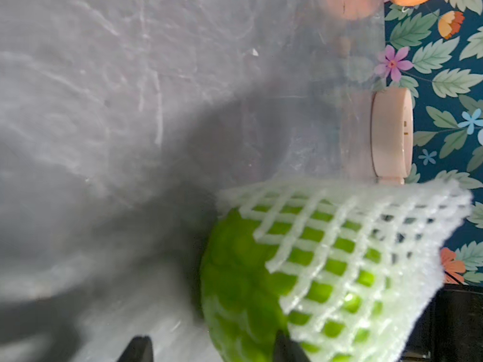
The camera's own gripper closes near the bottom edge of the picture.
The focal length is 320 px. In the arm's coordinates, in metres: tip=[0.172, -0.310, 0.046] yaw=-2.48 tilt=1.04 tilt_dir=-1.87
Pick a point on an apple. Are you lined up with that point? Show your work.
Apple: pixel (236, 280)
Going straight down, the gripper lands at: (136, 322)
Gap right in the picture ≈ 0.016 m
Gap up in the picture ≈ 0.016 m
Picture right, in the arm's axes = (cos(yaw), sin(yaw)) = (cos(-2.48), sin(-2.48)) = (-0.789, -0.614)
Picture up, in the arm's axes = (-sin(yaw), cos(yaw)) = (0.614, -0.789)
Move = gap right * picture right + gap up * picture up = 0.016 * (-0.789, -0.614) + 0.016 * (0.614, -0.789) = (-0.003, -0.022) m
New position = tip + move = (0.172, -0.310) + (-0.003, -0.022) = (0.169, -0.332) m
Distance to move = sqrt((-0.003)^2 + (-0.022)^2) = 0.022 m
Lined up (within 0.02 m)? 0.022 >= 0.02, so no
